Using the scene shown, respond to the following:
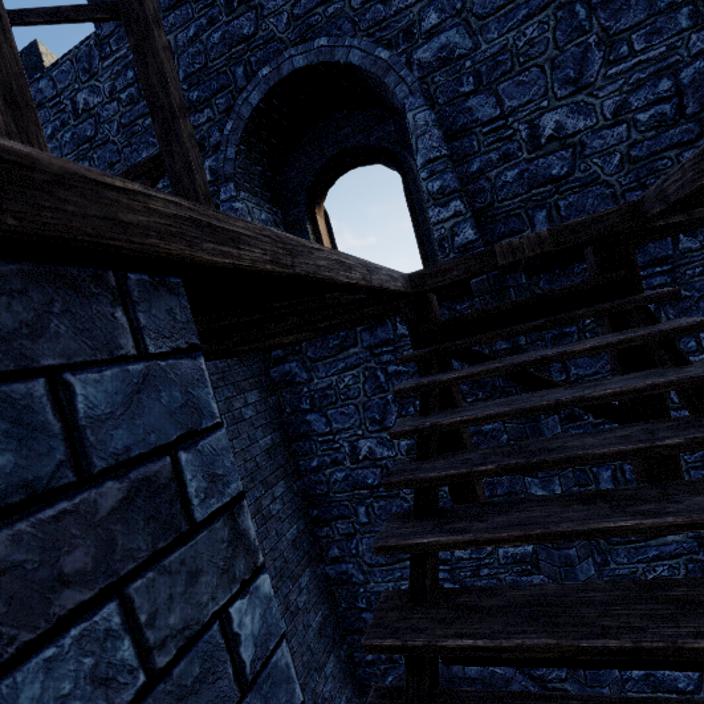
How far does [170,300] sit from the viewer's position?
98cm

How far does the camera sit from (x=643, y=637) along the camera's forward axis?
132 cm

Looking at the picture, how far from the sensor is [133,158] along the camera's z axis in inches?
301

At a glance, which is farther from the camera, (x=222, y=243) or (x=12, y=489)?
(x=222, y=243)

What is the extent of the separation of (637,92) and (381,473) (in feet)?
19.3

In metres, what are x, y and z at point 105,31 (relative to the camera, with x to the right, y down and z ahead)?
(-4.18, -5.41, 7.58)

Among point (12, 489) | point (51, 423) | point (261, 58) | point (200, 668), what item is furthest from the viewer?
point (261, 58)

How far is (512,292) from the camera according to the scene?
4052 mm

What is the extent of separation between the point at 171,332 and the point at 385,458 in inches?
234

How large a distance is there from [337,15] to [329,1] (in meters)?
0.22

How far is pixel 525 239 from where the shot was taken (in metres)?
2.96

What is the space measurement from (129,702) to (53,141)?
10252mm

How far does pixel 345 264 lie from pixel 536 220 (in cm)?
452

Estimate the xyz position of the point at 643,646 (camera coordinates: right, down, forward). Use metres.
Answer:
(0.93, 0.94, 1.29)

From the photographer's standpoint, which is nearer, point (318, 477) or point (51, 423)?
point (51, 423)

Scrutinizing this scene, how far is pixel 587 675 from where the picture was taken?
162 inches

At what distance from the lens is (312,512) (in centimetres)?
711

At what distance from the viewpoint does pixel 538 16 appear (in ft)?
17.6

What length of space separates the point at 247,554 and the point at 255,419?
219 inches

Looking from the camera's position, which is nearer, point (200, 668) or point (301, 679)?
point (200, 668)

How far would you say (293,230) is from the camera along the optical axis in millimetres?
8182

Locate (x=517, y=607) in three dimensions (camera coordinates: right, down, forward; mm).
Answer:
(649, 1005, 1596)

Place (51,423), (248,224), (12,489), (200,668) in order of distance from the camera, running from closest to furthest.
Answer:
1. (12,489)
2. (51,423)
3. (200,668)
4. (248,224)
